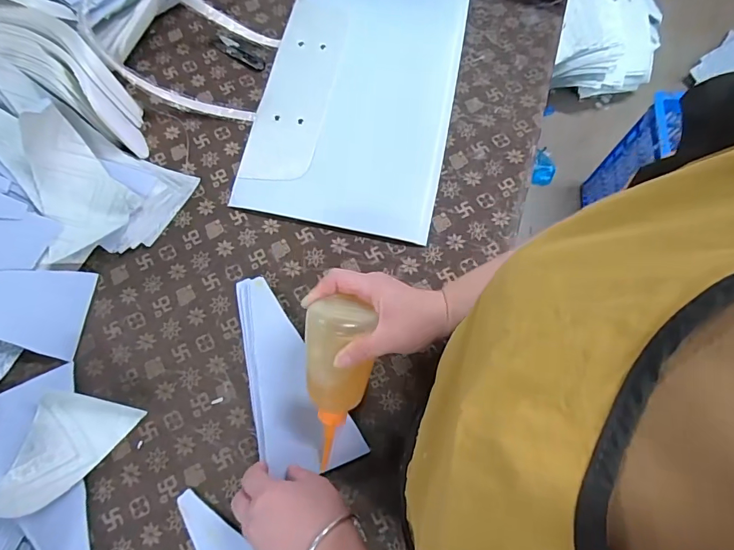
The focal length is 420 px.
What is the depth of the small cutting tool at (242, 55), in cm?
63.5
